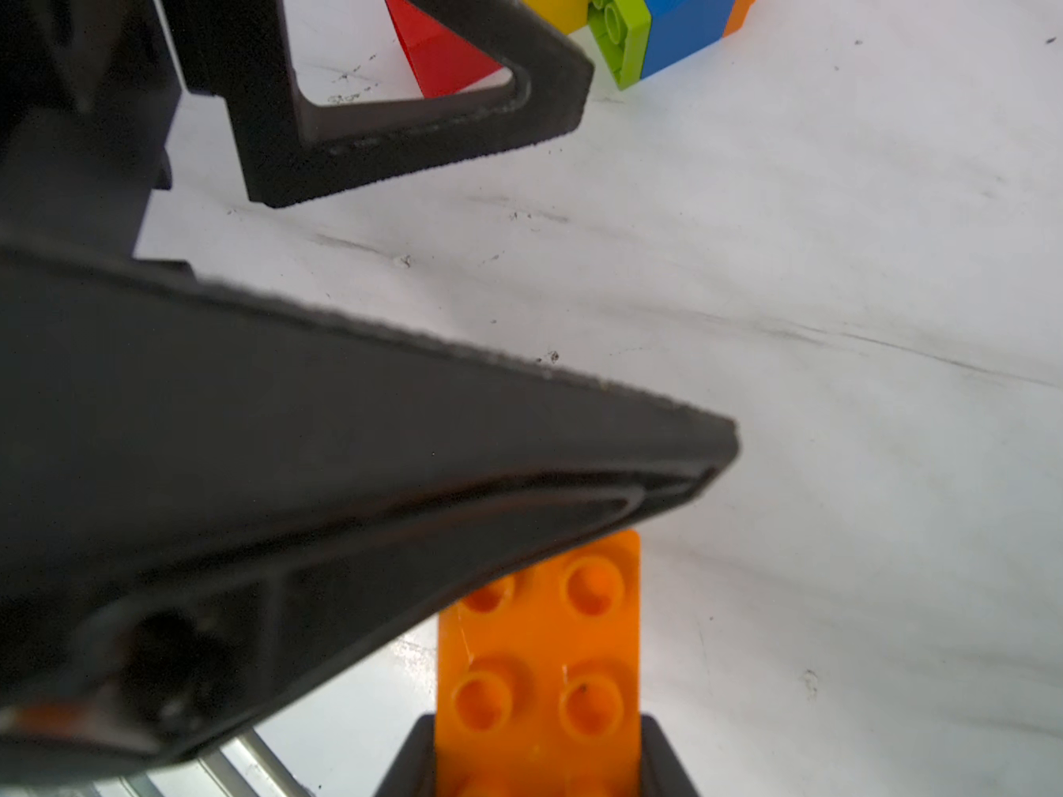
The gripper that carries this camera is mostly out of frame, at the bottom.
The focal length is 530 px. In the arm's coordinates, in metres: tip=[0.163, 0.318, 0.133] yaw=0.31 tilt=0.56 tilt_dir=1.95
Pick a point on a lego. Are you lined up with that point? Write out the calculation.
Lego: at (538, 649)
Spot straight below the gripper: (537, 757)
Gap right in the image ≈ 0.001 m
Gap up in the image ≈ 0.022 m
Image right, in the arm's axes = (cos(yaw), sin(yaw)) = (cos(0.31), sin(0.31)) = (0.952, 0.305)
Image up, in the arm's axes = (-sin(yaw), cos(yaw)) = (-0.305, 0.952)
Move = gap right × image right + gap up × image up = 0.001 × (0.952, 0.305) + 0.022 × (-0.305, 0.952) = (-0.006, 0.021) m
New position = tip + move = (0.163, 0.318) + (-0.006, 0.021) = (0.157, 0.339) m
Distance to move = √((-0.006)² + 0.021²) = 0.022 m
Lined up (within 0.02 m)? 0.022 ≥ 0.02, so no
